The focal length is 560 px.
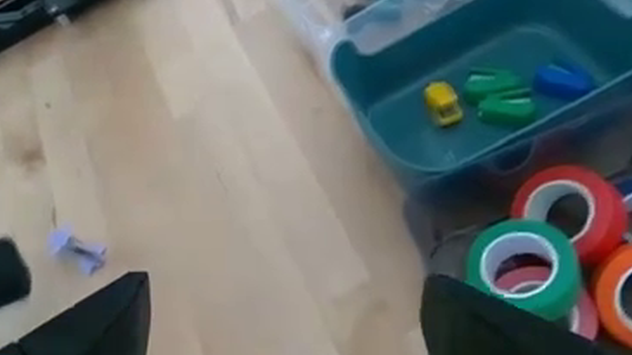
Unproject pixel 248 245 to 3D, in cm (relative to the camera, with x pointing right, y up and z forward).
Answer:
(-5.7, -5.6, 46.0)

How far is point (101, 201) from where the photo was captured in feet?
1.689

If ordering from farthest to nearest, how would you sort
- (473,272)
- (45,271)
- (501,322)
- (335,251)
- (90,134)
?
1. (90,134)
2. (45,271)
3. (335,251)
4. (473,272)
5. (501,322)

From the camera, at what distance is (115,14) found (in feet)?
2.161

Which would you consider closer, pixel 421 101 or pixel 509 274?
pixel 509 274

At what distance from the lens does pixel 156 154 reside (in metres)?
0.531

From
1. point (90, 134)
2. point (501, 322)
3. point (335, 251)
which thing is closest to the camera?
point (501, 322)

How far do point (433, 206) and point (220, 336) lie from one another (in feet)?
0.615

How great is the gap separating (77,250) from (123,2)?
1.103 ft

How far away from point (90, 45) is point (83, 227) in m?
0.247

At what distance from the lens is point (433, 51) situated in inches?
19.44

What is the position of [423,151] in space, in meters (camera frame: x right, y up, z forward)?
(0.084, 0.020, 0.468)

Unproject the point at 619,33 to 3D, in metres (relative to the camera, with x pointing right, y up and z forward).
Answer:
(0.216, 0.103, 0.441)

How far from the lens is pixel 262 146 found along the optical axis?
0.509 meters

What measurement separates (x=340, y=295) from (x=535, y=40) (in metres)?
0.270

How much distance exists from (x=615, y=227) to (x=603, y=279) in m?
0.036

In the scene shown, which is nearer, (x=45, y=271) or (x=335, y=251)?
(x=335, y=251)

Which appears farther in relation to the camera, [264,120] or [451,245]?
[264,120]

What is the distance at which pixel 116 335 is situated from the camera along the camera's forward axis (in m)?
0.080

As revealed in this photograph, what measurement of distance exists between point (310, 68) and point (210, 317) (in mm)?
254

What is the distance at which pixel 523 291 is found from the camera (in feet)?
1.155

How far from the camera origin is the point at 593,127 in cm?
41.0

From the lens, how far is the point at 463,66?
503mm
